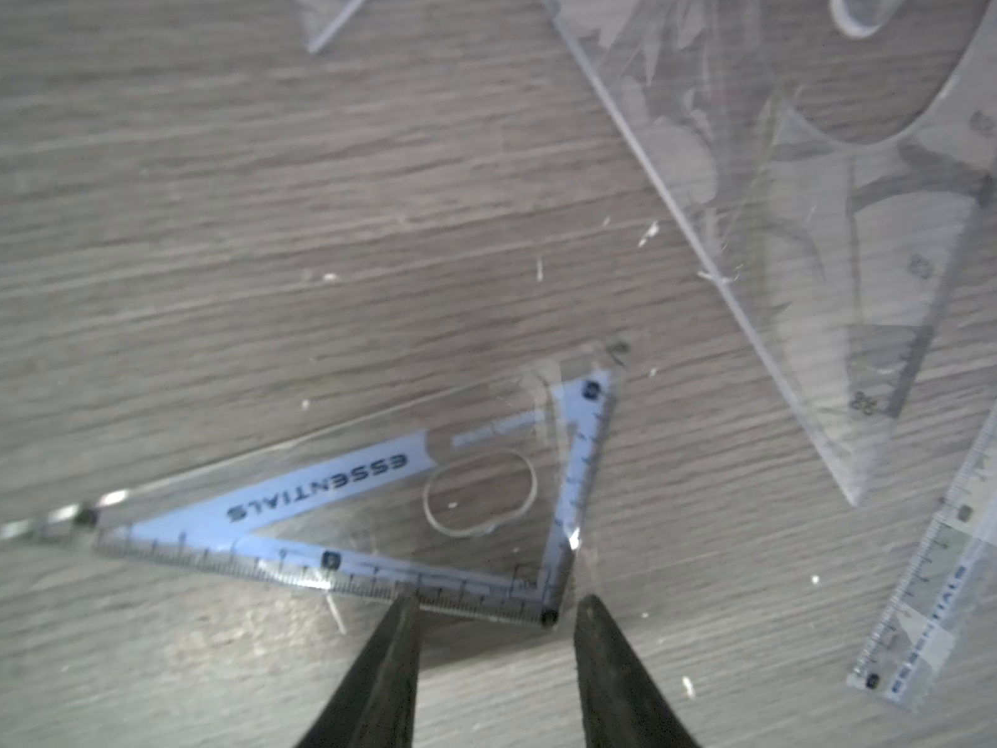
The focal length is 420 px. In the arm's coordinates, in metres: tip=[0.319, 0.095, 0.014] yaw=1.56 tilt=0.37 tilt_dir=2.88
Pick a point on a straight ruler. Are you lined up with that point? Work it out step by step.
Straight ruler: pixel (991, 483)
Going straight down, the gripper lands at: (511, 601)
Offset right in the image ≈ 0.128 m
Offset up in the image ≈ 0.023 m
Image right, in the arm's axes = (cos(yaw), sin(yaw)) = (cos(1.56), sin(1.56)) = (0.011, 1.000)
Image up, in the arm's axes = (-sin(yaw), cos(yaw)) = (-1.000, 0.011)
Move = offset right × image right + offset up × image up = 0.128 × (0.011, 1.000) + 0.023 × (-1.000, 0.011) = (-0.022, 0.128) m
Goal = tip + move = (0.319, 0.095) + (-0.022, 0.128) = (0.297, 0.223) m
Distance to move = √((-0.022)² + 0.128²) = 0.130 m
Lined up (within 0.02 m)? 0.130 ≥ 0.02, so no
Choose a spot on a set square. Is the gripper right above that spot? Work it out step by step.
Set square: pixel (344, 490)
Going straight down, the gripper lands at: (511, 601)
Offset right in the image ≈ -0.036 m
Offset up in the image ≈ 0.028 m
Image right, in the arm's axes = (cos(yaw), sin(yaw)) = (cos(1.56), sin(1.56)) = (0.011, 1.000)
Image up, in the arm's axes = (-sin(yaw), cos(yaw)) = (-1.000, 0.011)
Move = offset right × image right + offset up × image up = -0.036 × (0.011, 1.000) + 0.028 × (-1.000, 0.011) = (-0.028, -0.036) m
Goal = tip + move = (0.319, 0.095) + (-0.028, -0.036) = (0.291, 0.059) m
Distance to move = √((-0.028)² + (-0.036)²) = 0.046 m
Lined up (within 0.02 m)? 0.046 ≥ 0.02, so no
